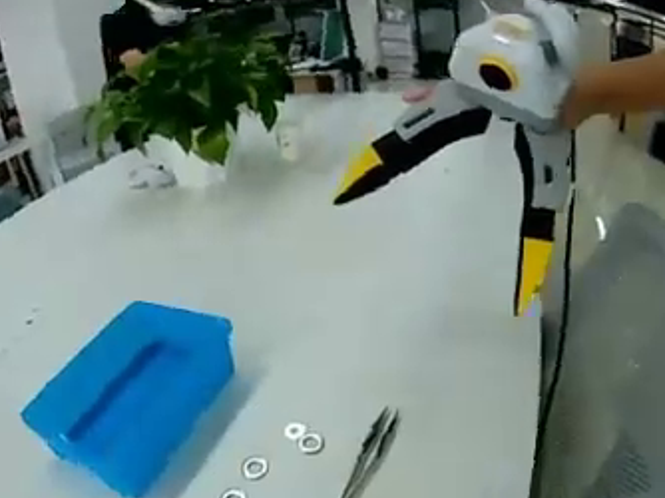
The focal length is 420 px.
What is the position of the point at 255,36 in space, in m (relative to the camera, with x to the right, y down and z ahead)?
(-0.130, -0.414, 0.727)

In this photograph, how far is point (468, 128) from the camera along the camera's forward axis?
0.31 metres

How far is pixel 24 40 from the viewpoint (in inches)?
94.16

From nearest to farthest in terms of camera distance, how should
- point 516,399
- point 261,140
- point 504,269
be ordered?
point 516,399
point 504,269
point 261,140

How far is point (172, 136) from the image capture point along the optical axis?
0.66 m

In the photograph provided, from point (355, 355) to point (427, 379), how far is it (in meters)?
0.07

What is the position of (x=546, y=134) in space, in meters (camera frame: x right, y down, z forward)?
(0.148, -0.085, 0.258)

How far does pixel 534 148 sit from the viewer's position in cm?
26.4

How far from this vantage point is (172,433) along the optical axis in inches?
10.97

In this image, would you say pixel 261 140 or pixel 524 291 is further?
pixel 261 140

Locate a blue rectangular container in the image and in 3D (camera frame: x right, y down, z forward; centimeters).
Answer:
[132, 395], at (-18.3, 13.0, 33.5)

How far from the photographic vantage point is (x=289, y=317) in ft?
1.42

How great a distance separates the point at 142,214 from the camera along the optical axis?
2.403 ft

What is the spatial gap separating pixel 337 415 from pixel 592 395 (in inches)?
8.99

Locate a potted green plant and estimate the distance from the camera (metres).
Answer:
[194, 94], 0.630 metres

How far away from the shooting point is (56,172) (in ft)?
7.27

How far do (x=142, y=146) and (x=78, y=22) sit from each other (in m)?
2.73

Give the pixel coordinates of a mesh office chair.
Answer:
[648, 455]

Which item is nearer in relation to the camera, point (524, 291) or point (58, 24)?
point (524, 291)

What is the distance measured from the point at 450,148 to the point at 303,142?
0.37 meters
